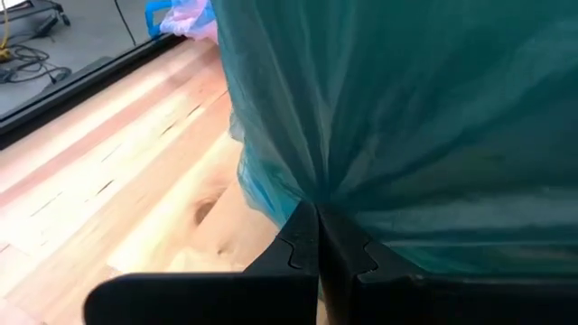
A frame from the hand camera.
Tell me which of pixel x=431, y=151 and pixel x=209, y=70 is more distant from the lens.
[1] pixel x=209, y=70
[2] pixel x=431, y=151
[1]
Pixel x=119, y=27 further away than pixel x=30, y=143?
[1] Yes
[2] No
[1]
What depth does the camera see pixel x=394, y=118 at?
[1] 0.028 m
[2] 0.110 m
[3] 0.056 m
[2]
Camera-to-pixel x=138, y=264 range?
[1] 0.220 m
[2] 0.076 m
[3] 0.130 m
[1]
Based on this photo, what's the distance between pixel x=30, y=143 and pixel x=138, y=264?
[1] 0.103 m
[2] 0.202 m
[2]
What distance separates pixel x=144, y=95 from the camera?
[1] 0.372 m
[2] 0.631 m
[1]
